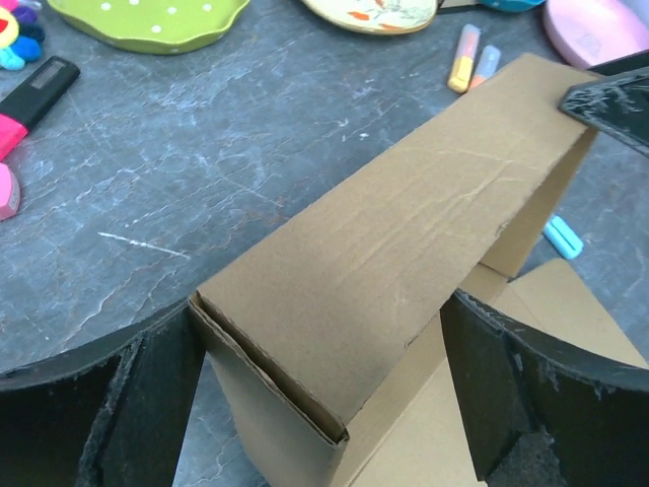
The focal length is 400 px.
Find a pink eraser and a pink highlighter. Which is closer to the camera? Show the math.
Pink eraser: pixel (10, 190), depth ≈ 27.0 cm
Pink highlighter: pixel (25, 106), depth ≈ 29.8 cm
Depths: 27.0 < 29.8
Closer to the camera: pink eraser
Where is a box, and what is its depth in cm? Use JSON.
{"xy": [318, 324], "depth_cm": 11.7}
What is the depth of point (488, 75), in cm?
47.2
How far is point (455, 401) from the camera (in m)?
0.291
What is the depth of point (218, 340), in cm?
12.0
